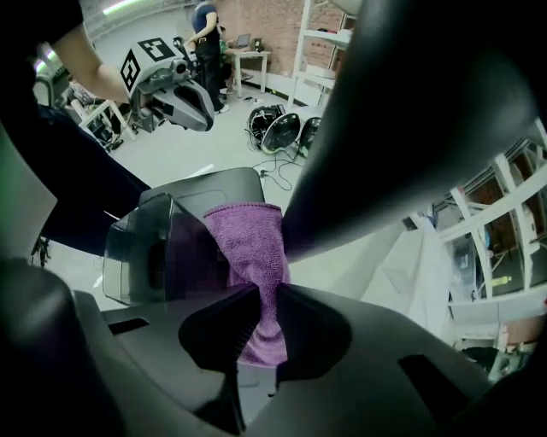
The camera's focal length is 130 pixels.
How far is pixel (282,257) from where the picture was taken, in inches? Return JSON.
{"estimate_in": 4}
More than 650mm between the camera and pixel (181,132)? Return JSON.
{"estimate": true}
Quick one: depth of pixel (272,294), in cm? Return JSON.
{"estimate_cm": 10}
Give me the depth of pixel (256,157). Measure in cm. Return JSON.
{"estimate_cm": 108}
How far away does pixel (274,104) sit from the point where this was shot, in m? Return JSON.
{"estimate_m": 1.62}
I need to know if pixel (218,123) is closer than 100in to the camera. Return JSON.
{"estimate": true}
